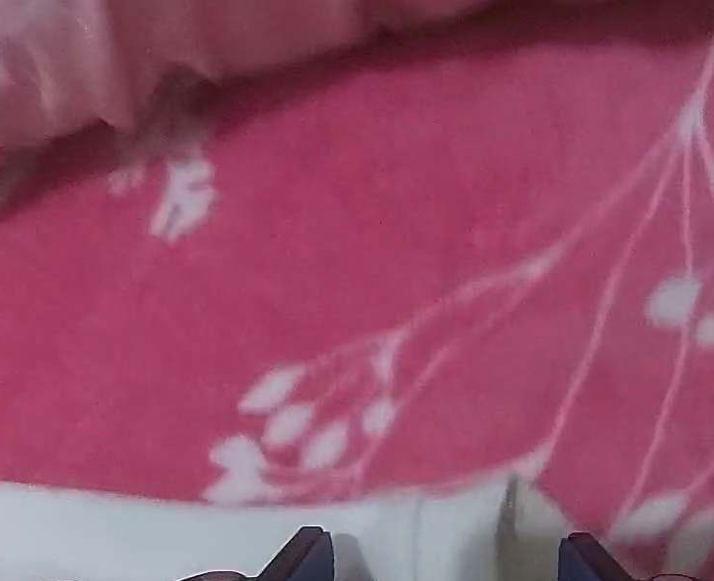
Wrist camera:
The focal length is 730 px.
(1) Tell me how far into the scene the white T-shirt at [72, 564] sits, measured from the camera. Measure in mm.
Solution: Approx. 165 millimeters.
(2) what is distance between the pink floral bedsheet at [540, 204] and the white T-shirt at [72, 564]
Measure in mm.
Solution: Approx. 149 millimeters.
(3) Can you tell if the pink floral bedsheet at [540, 204] is more than 100 millimeters away from the camera?
Solution: Yes.
(4) Estimate depth: the spot at [501, 205]. Measure in mm.
Solution: Approx. 185 millimeters.
(5) What distance separates the spot at [630, 3] from the camera, in mm?
Solution: Approx. 213 millimeters.
(6) Check if the spot at [6, 194] is closer to camera than the spot at [504, 369].
Solution: No.
(7) camera to the spot at [435, 435] distance pls
Measure in mm.
Solution: Approx. 157 millimeters.
